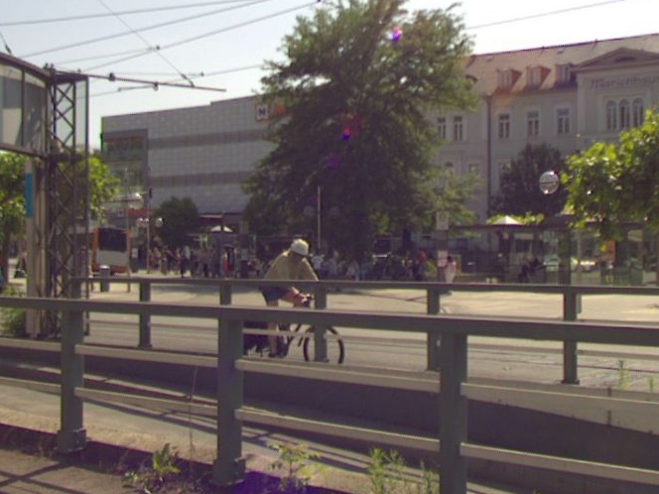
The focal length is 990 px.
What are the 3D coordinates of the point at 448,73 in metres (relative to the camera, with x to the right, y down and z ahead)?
(6.20, -8.89, 52.43)

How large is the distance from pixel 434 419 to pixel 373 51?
143ft

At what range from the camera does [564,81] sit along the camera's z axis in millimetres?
77213

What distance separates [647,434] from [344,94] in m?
45.9

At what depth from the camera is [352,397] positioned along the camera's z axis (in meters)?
10.5

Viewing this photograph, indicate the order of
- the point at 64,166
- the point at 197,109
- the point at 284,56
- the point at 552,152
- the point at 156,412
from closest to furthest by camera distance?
1. the point at 156,412
2. the point at 64,166
3. the point at 197,109
4. the point at 284,56
5. the point at 552,152

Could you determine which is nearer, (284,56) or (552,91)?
(284,56)

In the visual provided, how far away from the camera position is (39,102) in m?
14.1

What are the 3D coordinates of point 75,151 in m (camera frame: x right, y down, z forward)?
(-3.74, -1.38, 14.38)

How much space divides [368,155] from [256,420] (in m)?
39.9

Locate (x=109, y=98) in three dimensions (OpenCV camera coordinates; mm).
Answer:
(-4756, -3118, 21182)

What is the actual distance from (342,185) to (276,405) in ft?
130

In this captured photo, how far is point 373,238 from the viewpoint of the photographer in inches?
1984

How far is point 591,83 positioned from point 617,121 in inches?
134

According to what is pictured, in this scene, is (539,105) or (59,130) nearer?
(59,130)

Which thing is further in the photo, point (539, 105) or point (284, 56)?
point (539, 105)

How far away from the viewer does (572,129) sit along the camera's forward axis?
76570 mm

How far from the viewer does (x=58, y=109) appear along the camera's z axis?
14.6 meters

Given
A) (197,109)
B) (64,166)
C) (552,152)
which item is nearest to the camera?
(64,166)

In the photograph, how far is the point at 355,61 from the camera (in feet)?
166

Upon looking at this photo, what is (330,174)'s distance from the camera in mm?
50955

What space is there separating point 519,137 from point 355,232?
33119 millimetres

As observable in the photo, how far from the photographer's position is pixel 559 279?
43.7 m
